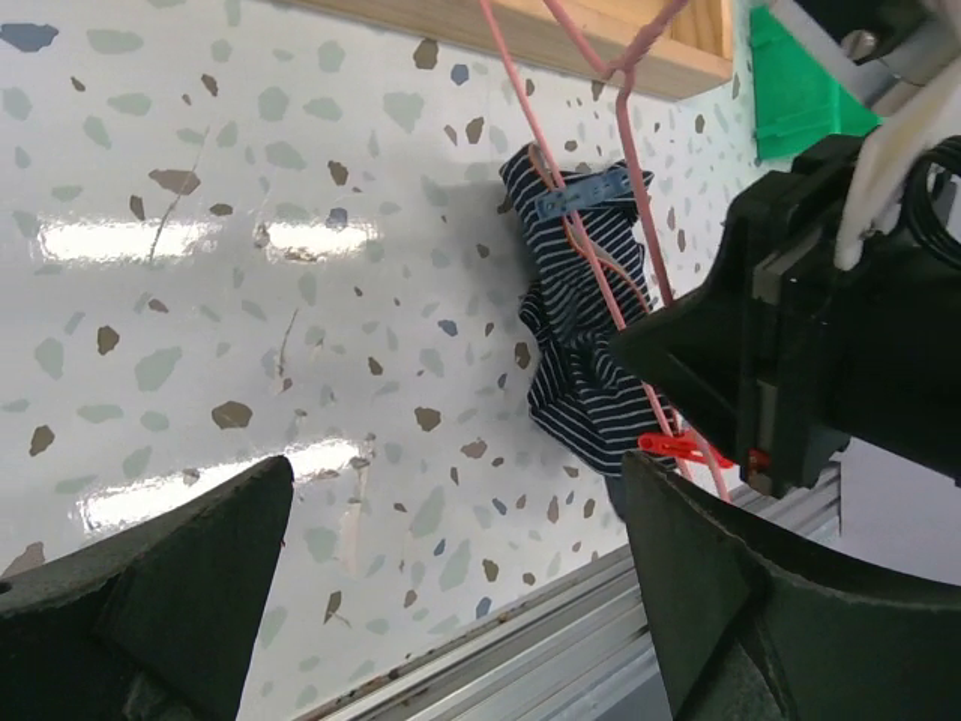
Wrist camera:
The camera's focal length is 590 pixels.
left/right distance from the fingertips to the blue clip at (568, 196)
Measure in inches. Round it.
About 2 in to the right.
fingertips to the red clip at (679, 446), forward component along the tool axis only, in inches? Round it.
About 4 in along the axis.
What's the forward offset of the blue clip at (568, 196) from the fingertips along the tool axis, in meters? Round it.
That'd be 0.23 m.
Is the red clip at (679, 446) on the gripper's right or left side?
Going by the photo, right.
